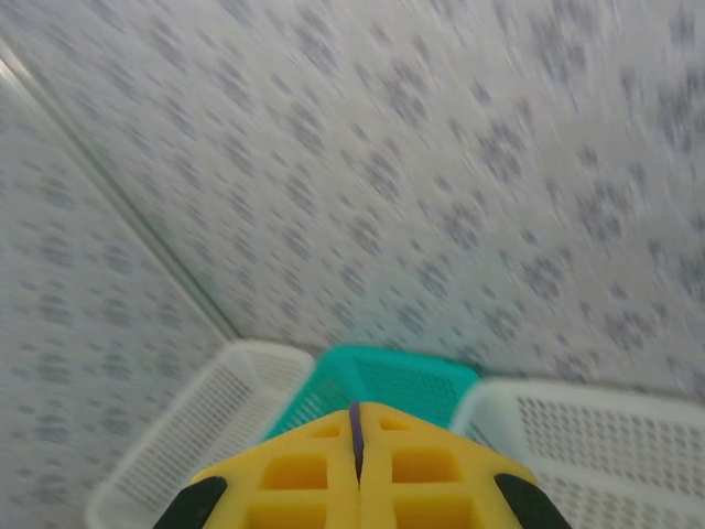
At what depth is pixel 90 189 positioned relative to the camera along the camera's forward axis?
671 millimetres

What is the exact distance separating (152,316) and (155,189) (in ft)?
0.749

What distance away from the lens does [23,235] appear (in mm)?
607

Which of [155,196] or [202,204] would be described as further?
[155,196]

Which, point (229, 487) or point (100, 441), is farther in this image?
point (100, 441)

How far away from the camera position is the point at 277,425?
0.584m

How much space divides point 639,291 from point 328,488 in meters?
0.372

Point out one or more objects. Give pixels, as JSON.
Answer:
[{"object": "dark purple strand", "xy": [355, 431]}]

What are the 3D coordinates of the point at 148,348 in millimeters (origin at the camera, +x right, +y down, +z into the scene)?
(-351, 143, 729)

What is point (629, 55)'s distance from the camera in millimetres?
250

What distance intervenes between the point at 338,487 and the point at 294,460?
0.013 metres

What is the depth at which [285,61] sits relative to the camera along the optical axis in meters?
0.374

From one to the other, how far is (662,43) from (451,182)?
16.8 centimetres

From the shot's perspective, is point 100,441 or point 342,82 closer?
point 342,82

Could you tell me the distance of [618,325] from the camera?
380mm

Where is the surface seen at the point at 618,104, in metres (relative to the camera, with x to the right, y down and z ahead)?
(0.167, -0.101, 0.268)

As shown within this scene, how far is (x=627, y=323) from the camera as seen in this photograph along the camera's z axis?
37.4 cm

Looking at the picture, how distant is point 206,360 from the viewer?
809 millimetres
